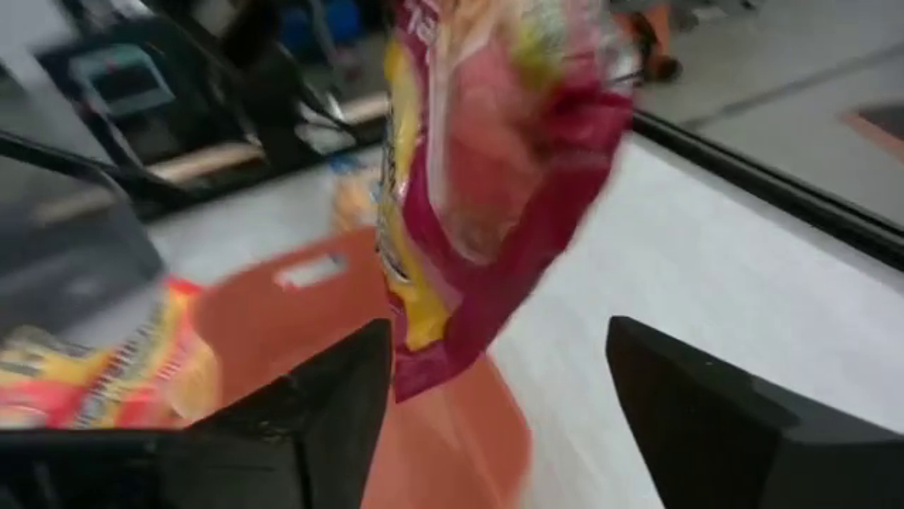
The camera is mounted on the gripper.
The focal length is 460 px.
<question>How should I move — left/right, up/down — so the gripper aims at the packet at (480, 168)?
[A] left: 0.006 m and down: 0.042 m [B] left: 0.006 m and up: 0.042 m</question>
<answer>B</answer>
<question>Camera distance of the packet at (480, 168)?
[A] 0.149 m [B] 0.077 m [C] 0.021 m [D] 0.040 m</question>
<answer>B</answer>
